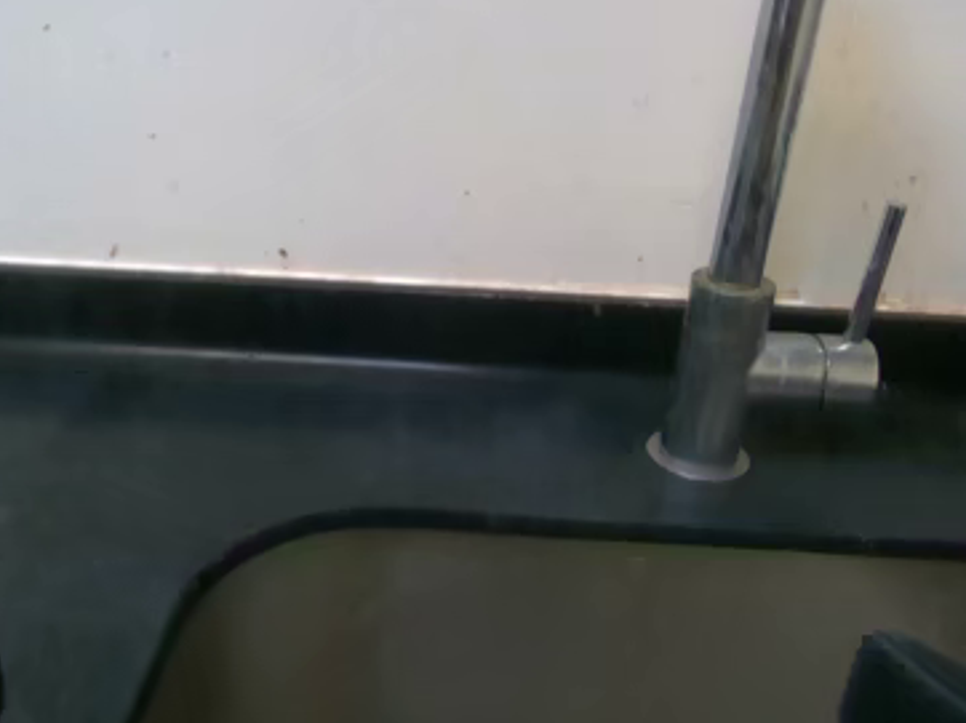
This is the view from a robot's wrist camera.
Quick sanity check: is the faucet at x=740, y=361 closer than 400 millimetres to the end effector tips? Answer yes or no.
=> Yes.
